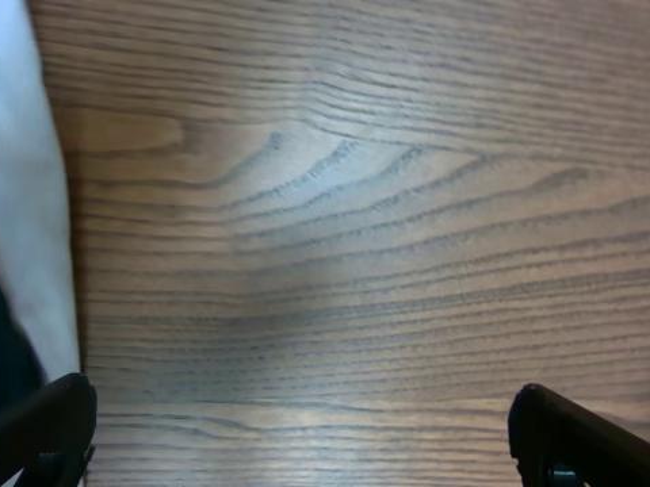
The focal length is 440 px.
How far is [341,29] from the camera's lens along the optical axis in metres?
0.181

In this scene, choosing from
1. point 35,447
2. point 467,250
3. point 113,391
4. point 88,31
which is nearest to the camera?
point 35,447

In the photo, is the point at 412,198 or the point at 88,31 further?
the point at 412,198

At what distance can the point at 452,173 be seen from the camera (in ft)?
0.658

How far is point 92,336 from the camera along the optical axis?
0.592 feet

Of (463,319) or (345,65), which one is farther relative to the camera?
(463,319)

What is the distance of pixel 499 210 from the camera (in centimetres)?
20.8

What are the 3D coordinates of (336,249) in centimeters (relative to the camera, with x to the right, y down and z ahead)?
(0.5, 0.3, 19.6)

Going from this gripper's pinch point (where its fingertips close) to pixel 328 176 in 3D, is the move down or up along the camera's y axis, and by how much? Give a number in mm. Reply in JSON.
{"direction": "up", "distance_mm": 63}

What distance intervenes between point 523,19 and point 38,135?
20.1 centimetres

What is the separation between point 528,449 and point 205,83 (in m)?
0.162

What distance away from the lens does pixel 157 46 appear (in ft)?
0.550

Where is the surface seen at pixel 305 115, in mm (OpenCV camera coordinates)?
(-8, -53, 184)

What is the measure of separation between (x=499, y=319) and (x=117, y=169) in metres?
0.187

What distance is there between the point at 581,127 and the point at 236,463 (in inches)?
8.87

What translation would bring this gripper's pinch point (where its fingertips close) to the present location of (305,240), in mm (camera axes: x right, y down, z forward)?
(-4, -35, 97)

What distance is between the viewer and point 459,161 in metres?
0.200

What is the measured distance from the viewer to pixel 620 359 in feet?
0.775

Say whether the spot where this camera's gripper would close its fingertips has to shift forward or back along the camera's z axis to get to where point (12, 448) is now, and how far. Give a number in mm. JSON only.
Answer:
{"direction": "back", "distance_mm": 28}

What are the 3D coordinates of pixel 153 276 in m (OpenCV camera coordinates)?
(-0.072, 0.014, 0.182)

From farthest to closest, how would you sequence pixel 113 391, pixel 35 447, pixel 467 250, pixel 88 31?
pixel 467 250 → pixel 113 391 → pixel 88 31 → pixel 35 447

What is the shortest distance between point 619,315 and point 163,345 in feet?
0.743

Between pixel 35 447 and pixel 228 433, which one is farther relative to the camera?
pixel 228 433

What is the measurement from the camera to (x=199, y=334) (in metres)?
0.190

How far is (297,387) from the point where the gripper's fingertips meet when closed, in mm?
113

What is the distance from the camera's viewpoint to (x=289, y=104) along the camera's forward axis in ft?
0.596

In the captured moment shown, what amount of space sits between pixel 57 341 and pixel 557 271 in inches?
8.82
